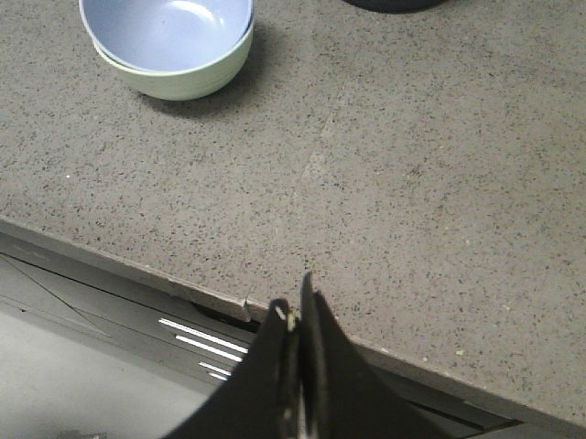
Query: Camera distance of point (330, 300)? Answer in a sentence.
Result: From where the picture was taken, point (330, 300) is about 30.3 centimeters away.
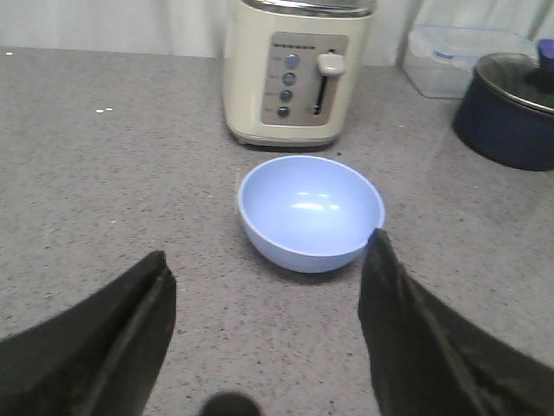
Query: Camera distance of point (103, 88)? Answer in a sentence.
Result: From where the picture was taken, point (103, 88) is about 60.3 centimeters away.
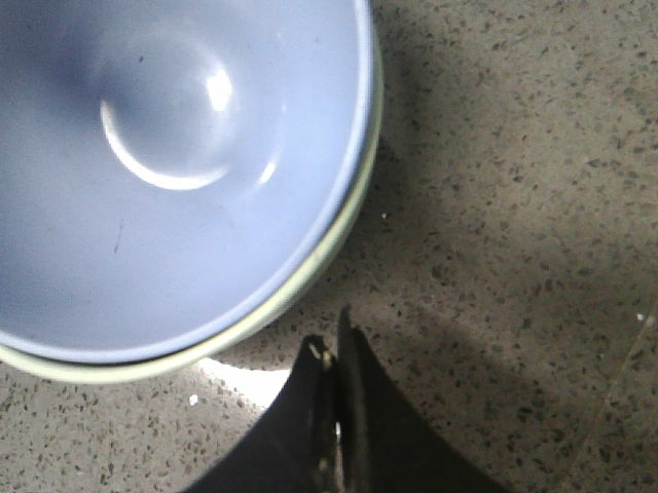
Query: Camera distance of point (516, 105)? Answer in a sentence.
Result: From where the picture was taken, point (516, 105) is about 16.7 centimeters away.
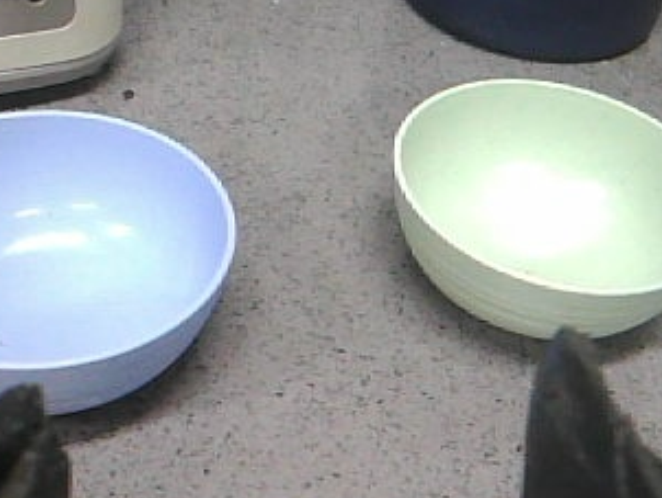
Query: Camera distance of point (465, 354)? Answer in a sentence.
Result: From where the picture was taken, point (465, 354) is about 43.0 centimeters away.
